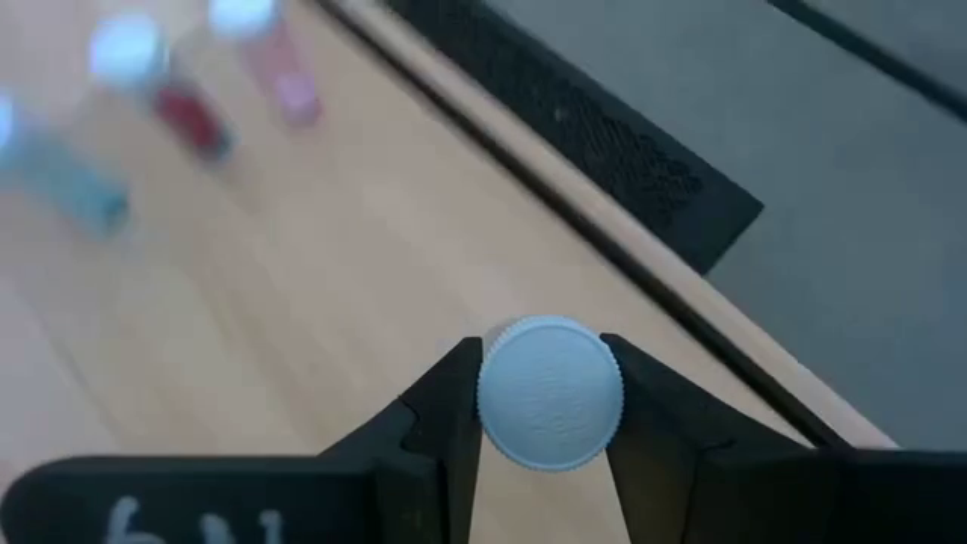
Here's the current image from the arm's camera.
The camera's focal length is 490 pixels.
(1) As seen by the hand camera, should the hand move up or down to line up on the pink bottle at [250, 30]? Use a full sentence.
Solution: In the camera picture, the jaws need to travel toward the pink bottle at [250, 30] by going up.
(2) How much left-right adjustment before the fingers are lined up with the pink bottle at [250, 30] in centimetres? Use a full sentence.
Solution: Seen from the wrist camera, the pink bottle at [250, 30] is offset from the fingertips by 10.7 centimetres left.
(3) What depth does the camera see the pink bottle at [250, 30] at in centimetres? Use a full sentence.
Solution: From the lens, the pink bottle at [250, 30] is about 19.3 centimetres away.
(4) What's the depth of the white cap at [549, 384] in this frame in centimetres? Use a full sentence.
Solution: The white cap at [549, 384] sits 8.2 centimetres from the camera.
